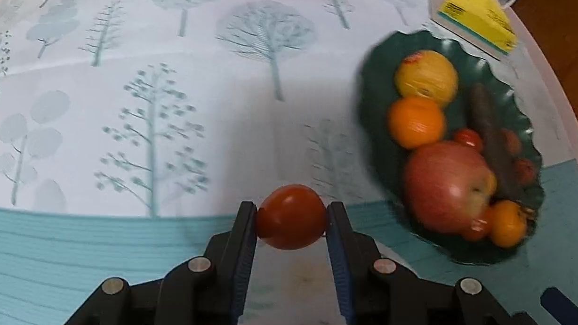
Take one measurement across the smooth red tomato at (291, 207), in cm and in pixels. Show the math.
Real size ≈ 2.8 cm
Endpoints: (291, 184), (291, 249)
Apparent size = 249 − 184 = 65 px
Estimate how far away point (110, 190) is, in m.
0.174
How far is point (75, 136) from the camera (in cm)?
18.4
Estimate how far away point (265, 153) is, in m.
0.211
